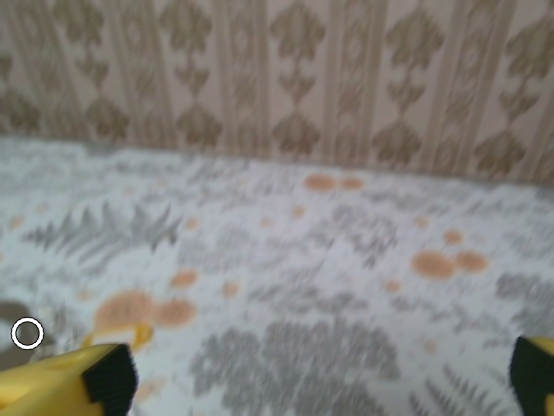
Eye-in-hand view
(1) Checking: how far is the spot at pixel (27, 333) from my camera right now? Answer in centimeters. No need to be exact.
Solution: 30cm
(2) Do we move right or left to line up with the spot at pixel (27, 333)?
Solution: left
